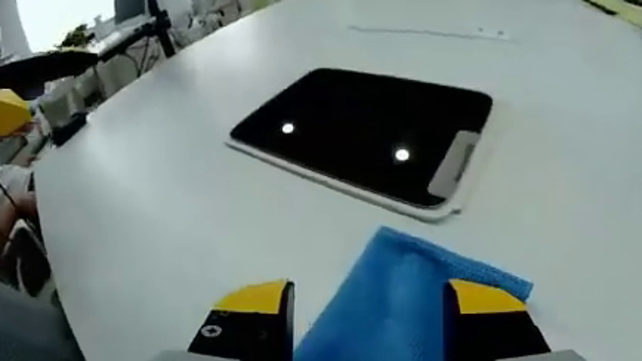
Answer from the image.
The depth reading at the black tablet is 25 centimeters.
